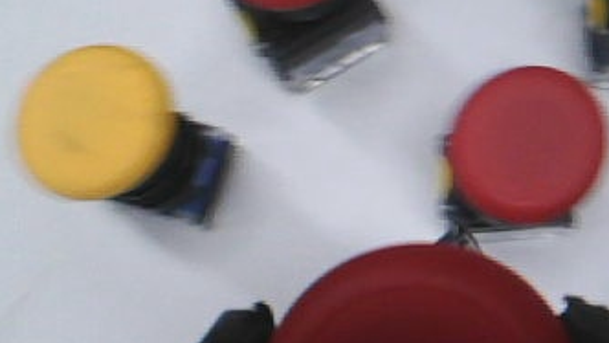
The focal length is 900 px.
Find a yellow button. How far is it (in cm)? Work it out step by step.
Pixel: (98, 121)
Endpoints: (38, 180), (153, 66)
Size in the image = √((153 - 38)² + (180 - 66)²) = 162 px
Actual size ≈ 3.8 cm
Distance from the camera = focal length × actual size / size in the image = 900 × 3.8 / 162 = 21.1 cm
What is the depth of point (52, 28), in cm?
30.2
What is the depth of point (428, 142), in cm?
28.8
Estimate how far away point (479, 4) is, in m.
0.30
